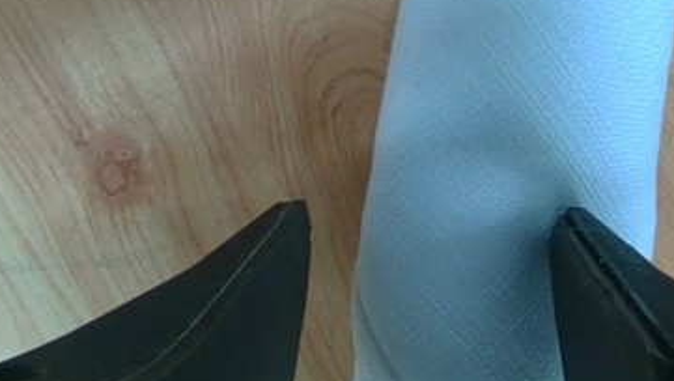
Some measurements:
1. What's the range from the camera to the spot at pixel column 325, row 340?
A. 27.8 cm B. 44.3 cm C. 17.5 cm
C
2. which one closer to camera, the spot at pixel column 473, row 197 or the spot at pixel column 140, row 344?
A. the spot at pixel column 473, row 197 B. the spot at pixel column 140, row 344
B
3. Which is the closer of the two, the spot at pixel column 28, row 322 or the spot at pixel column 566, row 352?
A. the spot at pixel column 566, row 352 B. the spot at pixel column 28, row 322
A
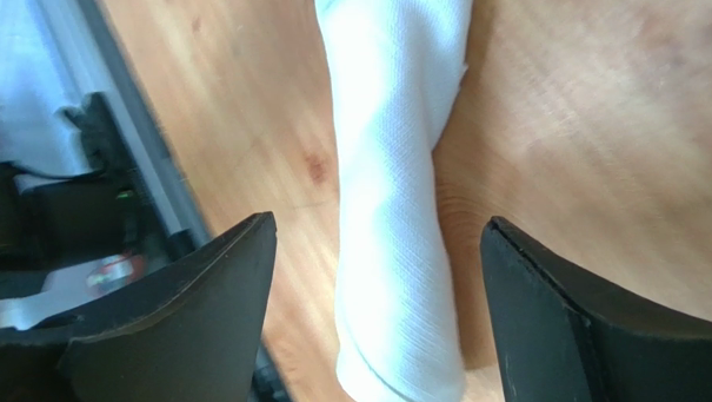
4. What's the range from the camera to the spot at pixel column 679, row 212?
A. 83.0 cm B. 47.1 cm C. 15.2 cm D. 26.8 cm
C
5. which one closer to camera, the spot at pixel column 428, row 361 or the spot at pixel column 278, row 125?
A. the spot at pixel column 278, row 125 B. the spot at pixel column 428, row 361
B
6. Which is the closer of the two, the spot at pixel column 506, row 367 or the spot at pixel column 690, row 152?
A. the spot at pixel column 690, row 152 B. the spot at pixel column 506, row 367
B
